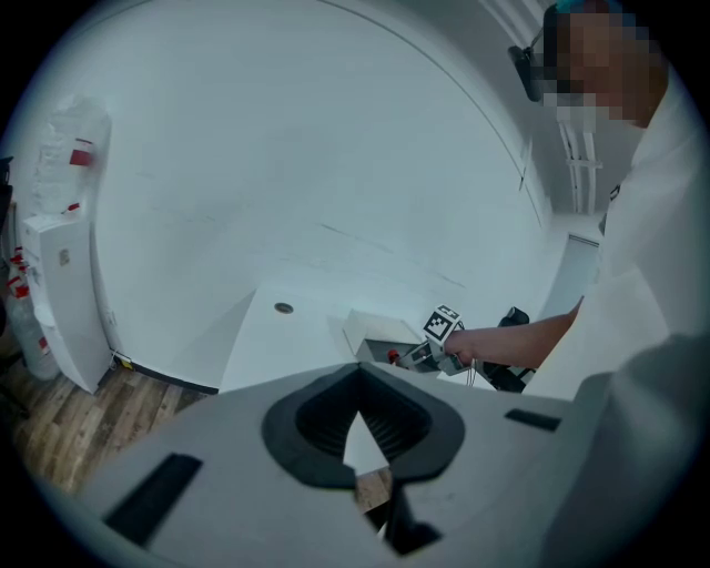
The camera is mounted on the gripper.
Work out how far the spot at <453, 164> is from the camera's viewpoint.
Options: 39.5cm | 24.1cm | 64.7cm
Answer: 64.7cm
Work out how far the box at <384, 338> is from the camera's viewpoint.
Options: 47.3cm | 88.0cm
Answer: 47.3cm
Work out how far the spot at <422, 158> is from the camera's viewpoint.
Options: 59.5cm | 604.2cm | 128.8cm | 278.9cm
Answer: 59.5cm
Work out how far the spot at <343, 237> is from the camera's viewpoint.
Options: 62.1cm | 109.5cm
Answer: 62.1cm
